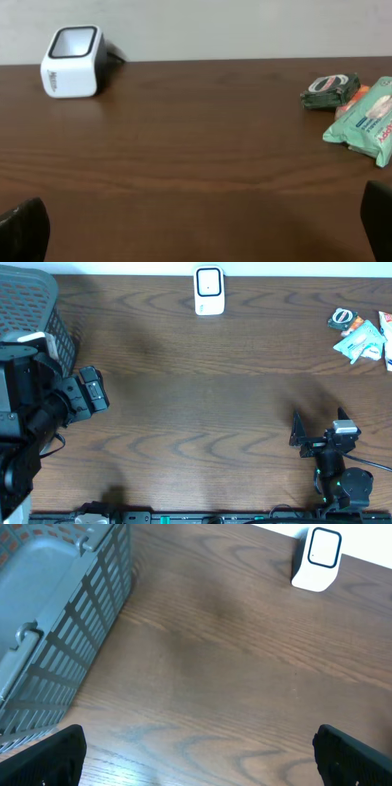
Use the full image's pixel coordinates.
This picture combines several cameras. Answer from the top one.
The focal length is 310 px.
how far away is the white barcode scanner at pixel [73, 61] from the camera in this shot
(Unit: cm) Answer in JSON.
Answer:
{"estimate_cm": 47.8}
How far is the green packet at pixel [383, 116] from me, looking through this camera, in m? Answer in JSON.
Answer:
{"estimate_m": 0.348}
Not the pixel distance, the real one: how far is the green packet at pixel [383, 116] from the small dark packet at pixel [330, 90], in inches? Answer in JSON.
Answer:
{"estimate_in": 3.2}
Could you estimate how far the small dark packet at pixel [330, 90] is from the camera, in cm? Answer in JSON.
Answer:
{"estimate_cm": 41.5}
